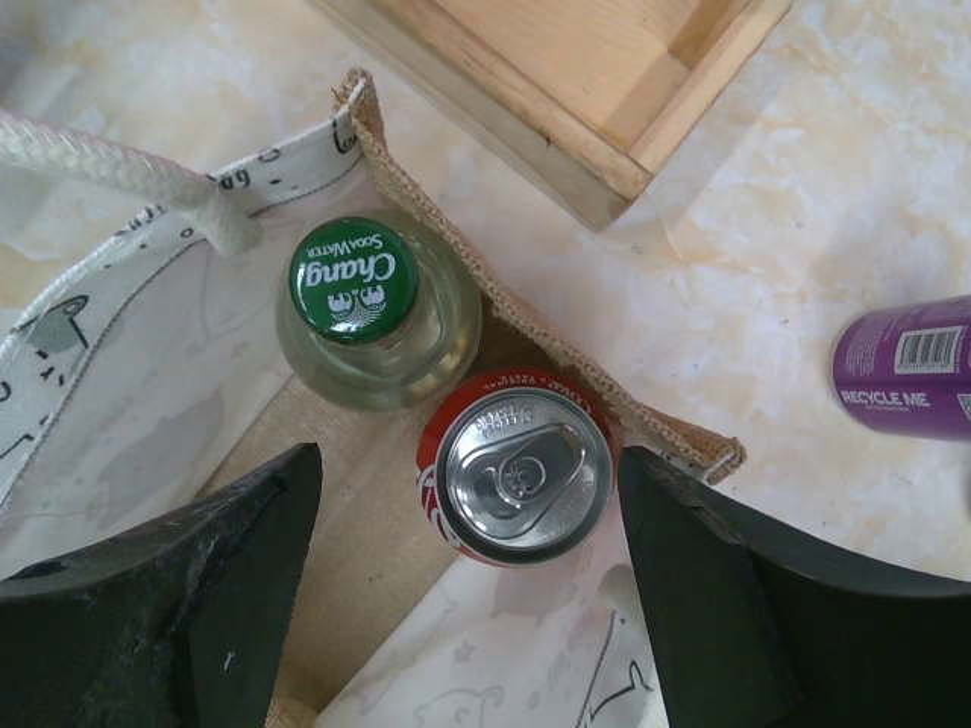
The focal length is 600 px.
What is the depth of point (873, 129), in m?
0.314
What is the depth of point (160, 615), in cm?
7.5
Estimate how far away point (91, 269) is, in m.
0.139
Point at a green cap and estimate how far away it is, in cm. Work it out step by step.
Location: (352, 269)
Opposite edges: (296, 308), (408, 252)
Size in pixels = √((408 - 296)² + (308 - 252)²) = 125 px
Actual size ≈ 2.6 cm
Depth = focal length · actual size / size in pixels = 600 · 2.6 / 125 = 12.5 cm
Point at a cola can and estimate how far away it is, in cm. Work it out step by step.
Location: (518, 454)
Opposite edges: (516, 369), (516, 564)
Size in pixels = 564 - 369 = 195 px
Actual size ≈ 5.9 cm
Depth = focal length · actual size / size in pixels = 600 · 5.9 / 195 = 18.2 cm
